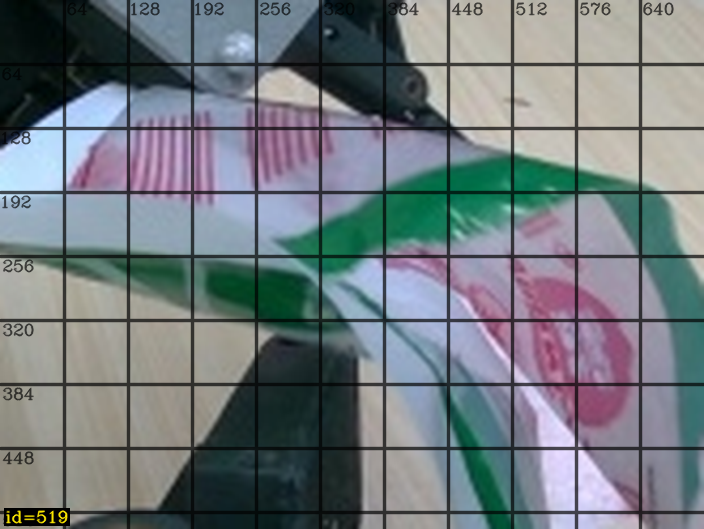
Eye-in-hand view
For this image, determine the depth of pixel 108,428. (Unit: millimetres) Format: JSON {"result_mm": 325}
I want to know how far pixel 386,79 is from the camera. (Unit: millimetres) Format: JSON {"result_mm": 213}
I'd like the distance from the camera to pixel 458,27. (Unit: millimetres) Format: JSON {"result_mm": 556}
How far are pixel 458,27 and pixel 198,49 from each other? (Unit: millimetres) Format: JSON {"result_mm": 446}
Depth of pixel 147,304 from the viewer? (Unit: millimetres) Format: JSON {"result_mm": 367}
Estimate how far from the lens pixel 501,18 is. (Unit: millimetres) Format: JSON {"result_mm": 573}
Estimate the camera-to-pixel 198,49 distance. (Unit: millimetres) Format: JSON {"result_mm": 132}
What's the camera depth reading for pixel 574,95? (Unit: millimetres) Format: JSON {"result_mm": 524}
